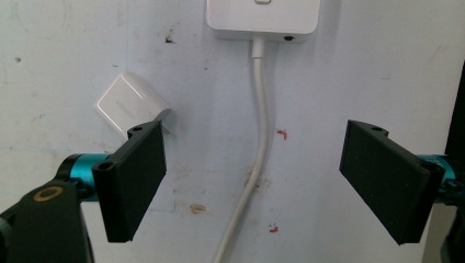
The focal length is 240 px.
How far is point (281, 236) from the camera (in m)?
0.238
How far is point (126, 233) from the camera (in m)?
0.073
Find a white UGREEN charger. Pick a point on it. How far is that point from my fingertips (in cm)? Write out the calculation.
Where the fingertips would meet: at (252, 147), depth: about 11.4 cm
White UGREEN charger: at (283, 19), depth: about 18.1 cm
Forward = object depth - fingertip depth = 18.1 - 11.4 = 6.7 cm
Right of the fingertips: about 2.9 cm
Down from the fingertips: about -9.3 cm
Straight-line distance = sqrt(forward^2 + right^2 + down^2) = sqrt(6.7^2 + 2.9^2 + (-9.3)^2) = 11.8 cm
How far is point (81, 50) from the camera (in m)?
0.228
